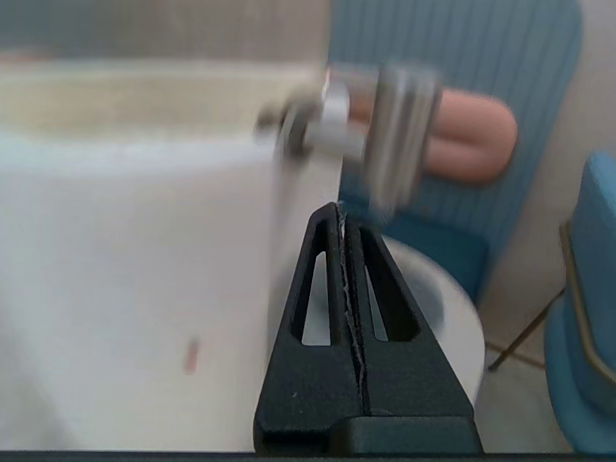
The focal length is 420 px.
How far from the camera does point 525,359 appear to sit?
4.427ft

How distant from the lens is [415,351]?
0.083m

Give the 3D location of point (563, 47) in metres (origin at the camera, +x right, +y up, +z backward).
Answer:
(0.559, 0.403, -0.925)

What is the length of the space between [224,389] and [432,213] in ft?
3.614

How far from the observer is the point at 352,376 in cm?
7.8

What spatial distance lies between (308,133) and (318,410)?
15.6cm

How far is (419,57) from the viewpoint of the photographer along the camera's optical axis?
105.7cm

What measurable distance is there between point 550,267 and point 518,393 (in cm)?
41.5

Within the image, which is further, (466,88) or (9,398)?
(466,88)

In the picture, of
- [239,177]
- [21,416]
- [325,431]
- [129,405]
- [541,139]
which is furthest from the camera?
[541,139]

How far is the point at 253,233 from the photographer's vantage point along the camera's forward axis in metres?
0.204

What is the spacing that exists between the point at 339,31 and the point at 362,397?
1176 millimetres

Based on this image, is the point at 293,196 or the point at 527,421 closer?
the point at 293,196

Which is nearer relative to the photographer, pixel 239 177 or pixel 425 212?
pixel 239 177

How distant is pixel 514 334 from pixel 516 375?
0.133 m

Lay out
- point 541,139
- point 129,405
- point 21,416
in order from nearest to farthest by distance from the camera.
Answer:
point 129,405, point 21,416, point 541,139

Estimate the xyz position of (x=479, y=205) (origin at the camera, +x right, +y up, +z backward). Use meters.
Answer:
(0.482, 0.073, -1.183)

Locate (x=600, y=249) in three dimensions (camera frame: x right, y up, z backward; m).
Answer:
(0.487, -0.031, -0.698)

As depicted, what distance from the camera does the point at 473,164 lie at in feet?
3.643

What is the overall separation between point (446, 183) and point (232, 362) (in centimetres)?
106.6

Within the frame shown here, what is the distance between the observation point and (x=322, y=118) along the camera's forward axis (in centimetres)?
20.6

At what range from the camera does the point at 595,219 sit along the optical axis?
0.726m

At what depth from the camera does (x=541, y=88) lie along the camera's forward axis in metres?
0.981
